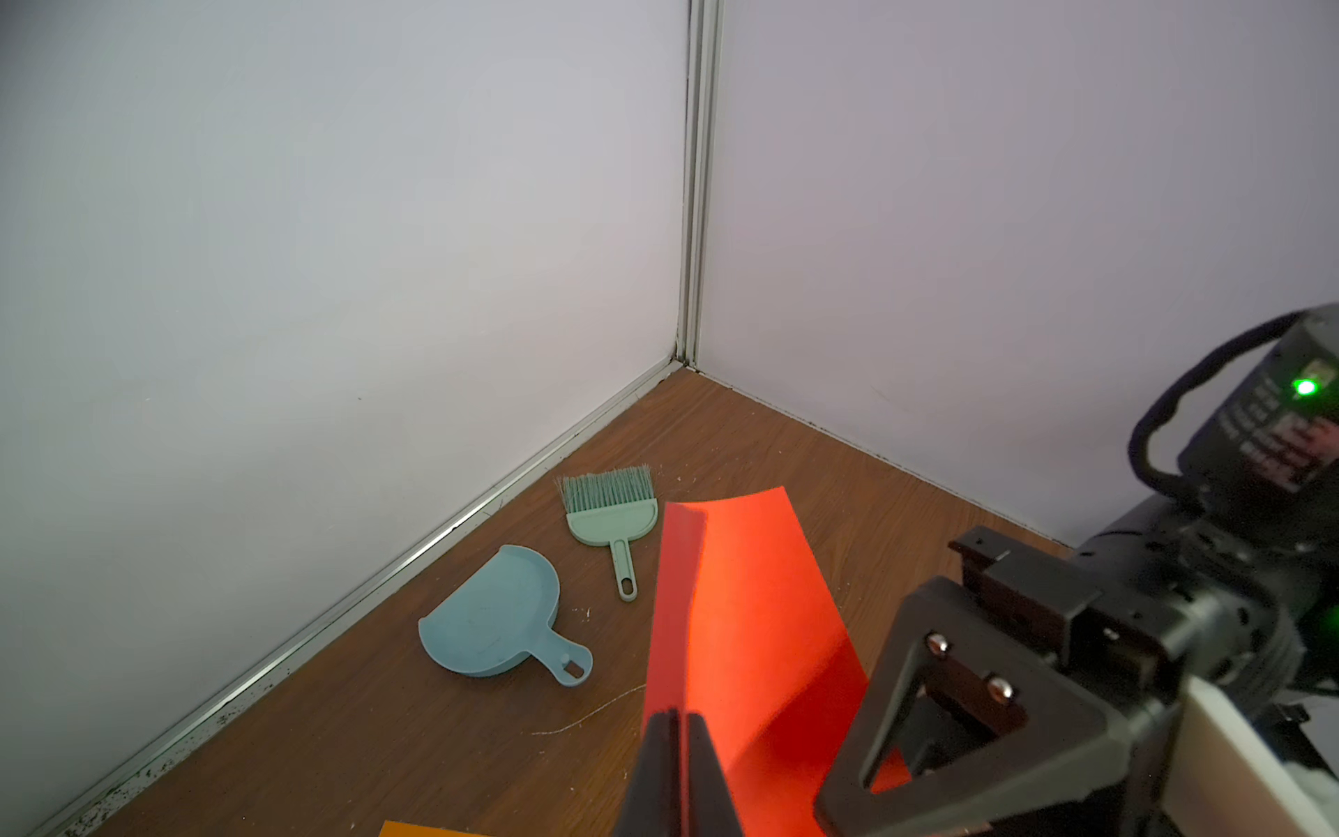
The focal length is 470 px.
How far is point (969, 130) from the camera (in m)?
0.483
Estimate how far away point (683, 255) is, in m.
0.761
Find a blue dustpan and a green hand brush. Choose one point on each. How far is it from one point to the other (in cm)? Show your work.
Blue dustpan: pixel (501, 617), depth ≈ 51.7 cm
Green hand brush: pixel (611, 506), depth ≈ 61.7 cm
Difference across the image ≈ 14.9 cm
Depth difference = 61.7 - 51.7 = 10.0 cm
Total distance = √(difference across the image² + depth difference²) = √(14.9² + 10.0²) = 17.9 cm
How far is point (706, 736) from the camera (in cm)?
8.4
